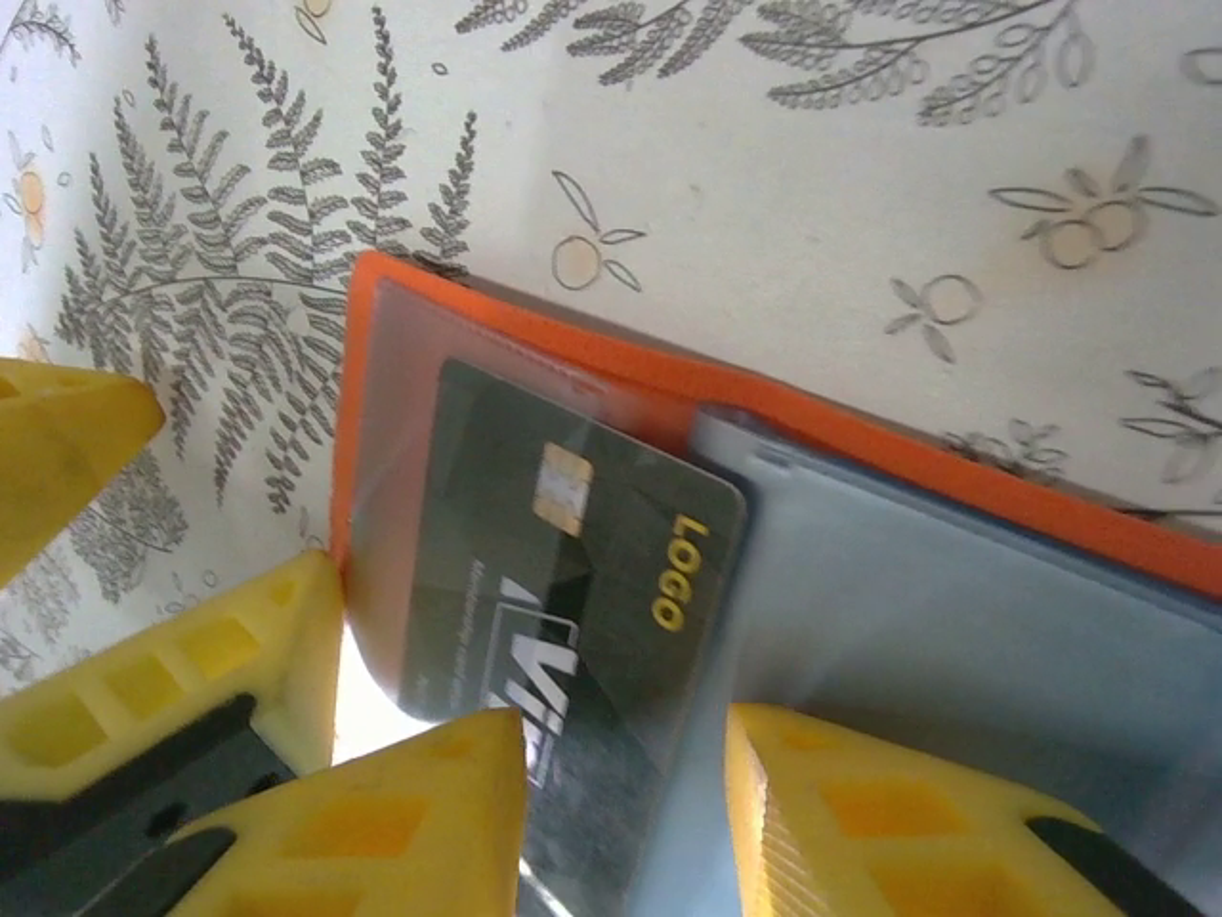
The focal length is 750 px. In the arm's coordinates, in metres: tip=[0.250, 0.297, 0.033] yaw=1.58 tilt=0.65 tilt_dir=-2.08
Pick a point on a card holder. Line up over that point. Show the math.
Card holder: pixel (993, 652)
Where the gripper would land: (676, 701)
Offset right in the picture ≈ 0.039 m
Offset up in the picture ≈ 0.016 m
Picture right, in the arm's axes = (cos(yaw), sin(yaw)) = (cos(1.58), sin(1.58)) = (-0.009, 1.000)
Picture up, in the arm's axes = (-sin(yaw), cos(yaw)) = (-1.000, -0.009)
Move = offset right × picture right + offset up × picture up = 0.039 × (-0.009, 1.000) + 0.016 × (-1.000, -0.009) = (-0.016, 0.039) m
Target = tip + move = (0.250, 0.297) + (-0.016, 0.039) = (0.234, 0.336) m
Distance to move = √((-0.016)² + 0.039²) = 0.042 m
Lined up before the move (within 0.02 m)? 0.042 ≥ 0.02, so no
